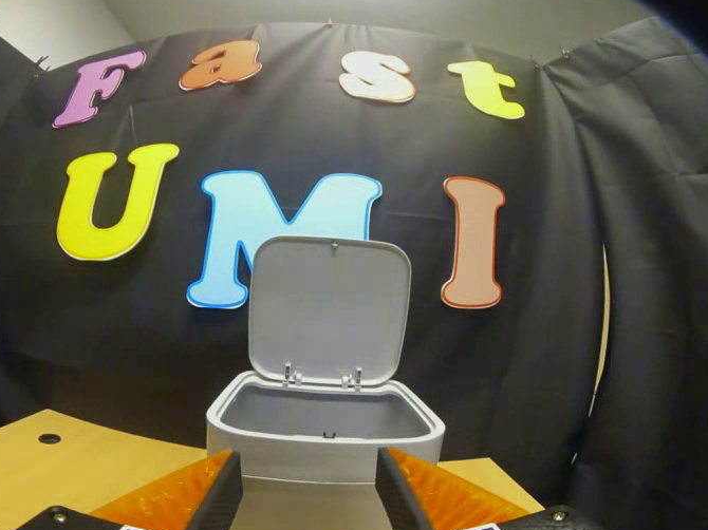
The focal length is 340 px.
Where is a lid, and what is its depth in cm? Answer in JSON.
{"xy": [327, 282], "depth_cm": 38.5}
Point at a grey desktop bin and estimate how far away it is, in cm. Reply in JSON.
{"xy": [308, 412], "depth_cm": 40.7}
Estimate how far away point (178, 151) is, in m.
0.60
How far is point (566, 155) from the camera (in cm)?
58.5
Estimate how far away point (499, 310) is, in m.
0.62
